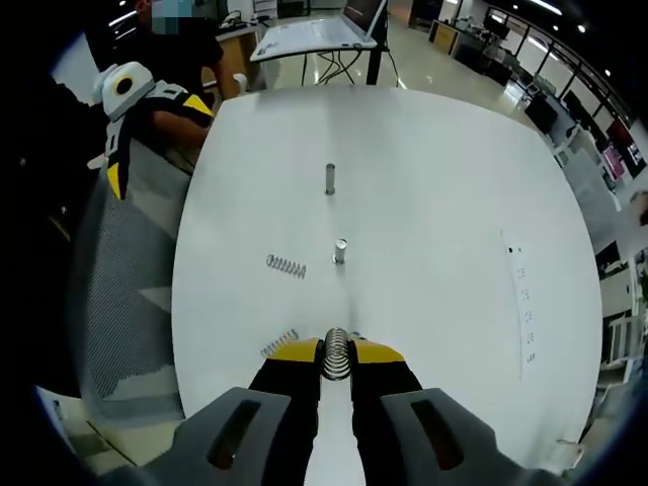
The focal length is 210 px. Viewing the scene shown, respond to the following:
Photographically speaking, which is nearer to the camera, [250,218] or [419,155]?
[250,218]

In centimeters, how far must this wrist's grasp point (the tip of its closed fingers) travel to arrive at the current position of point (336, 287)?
14.6

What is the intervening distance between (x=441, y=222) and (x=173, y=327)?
44.7 centimetres

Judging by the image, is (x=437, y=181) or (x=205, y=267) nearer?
(x=205, y=267)

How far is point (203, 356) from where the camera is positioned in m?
0.228

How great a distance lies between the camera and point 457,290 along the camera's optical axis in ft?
0.893

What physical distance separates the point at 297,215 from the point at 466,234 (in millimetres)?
271

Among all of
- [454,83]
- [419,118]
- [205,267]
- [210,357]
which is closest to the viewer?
[210,357]

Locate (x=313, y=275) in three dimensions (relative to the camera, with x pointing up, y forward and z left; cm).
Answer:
(-3.7, 27.5, 2.6)

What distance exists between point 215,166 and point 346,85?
0.388 metres

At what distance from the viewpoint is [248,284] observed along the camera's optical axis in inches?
10.55

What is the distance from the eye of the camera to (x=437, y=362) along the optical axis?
237 mm

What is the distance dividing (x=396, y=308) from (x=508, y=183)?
404mm

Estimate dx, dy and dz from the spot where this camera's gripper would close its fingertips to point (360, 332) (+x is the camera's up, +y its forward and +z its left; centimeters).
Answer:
(-4.4, 12.6, -3.0)

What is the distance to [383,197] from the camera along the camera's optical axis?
319 millimetres

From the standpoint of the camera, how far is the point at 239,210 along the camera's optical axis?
306 mm

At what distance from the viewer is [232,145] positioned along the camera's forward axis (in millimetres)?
357

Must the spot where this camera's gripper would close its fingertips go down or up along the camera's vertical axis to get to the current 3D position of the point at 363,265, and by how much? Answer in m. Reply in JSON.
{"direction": "up", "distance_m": 0.038}

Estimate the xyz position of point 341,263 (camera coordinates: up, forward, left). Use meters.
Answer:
(-0.021, 0.279, -0.011)

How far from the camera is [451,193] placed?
32.9cm

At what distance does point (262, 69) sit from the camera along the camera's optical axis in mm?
1438

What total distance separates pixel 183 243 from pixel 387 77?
2.641 m

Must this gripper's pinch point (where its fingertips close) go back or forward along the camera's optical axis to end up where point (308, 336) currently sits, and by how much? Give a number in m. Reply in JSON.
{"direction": "forward", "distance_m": 0.123}

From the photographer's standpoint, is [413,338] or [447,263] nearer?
[413,338]

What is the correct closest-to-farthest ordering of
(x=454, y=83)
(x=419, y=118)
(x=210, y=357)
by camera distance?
(x=210, y=357), (x=419, y=118), (x=454, y=83)

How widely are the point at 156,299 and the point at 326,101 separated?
52.2cm

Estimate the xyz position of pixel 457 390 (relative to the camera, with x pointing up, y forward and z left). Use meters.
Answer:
(-0.207, 0.220, -0.179)
